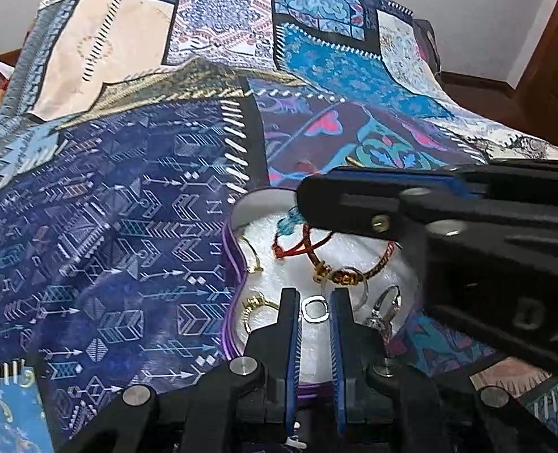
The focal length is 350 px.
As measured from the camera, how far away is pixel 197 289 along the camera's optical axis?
0.542ft

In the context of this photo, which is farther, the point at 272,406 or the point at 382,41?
the point at 382,41

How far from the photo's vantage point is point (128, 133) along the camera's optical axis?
0.209m

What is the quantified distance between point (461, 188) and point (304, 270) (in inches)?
3.12

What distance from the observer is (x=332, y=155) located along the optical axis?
226 mm

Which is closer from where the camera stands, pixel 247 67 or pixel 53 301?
pixel 53 301

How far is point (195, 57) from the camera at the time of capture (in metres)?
0.396

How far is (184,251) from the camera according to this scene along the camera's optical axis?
17.8 cm

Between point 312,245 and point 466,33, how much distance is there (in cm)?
194.1

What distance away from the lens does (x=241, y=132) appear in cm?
22.0

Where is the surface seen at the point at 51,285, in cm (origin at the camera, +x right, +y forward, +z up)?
(-11.8, 15.0, -3.1)

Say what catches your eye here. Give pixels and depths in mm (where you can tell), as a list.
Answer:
- patchwork bedspread (118,216): 173 mm
- red braided cord bracelet (345,275)
- small silver ring (315,309)

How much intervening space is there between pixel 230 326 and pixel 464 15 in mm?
1929

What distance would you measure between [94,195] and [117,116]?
0.079m

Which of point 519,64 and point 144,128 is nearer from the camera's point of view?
point 144,128

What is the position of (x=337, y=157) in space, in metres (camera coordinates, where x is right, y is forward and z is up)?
(0.038, 0.225, 0.046)

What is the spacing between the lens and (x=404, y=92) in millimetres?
515

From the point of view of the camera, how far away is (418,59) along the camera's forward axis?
64.1 cm
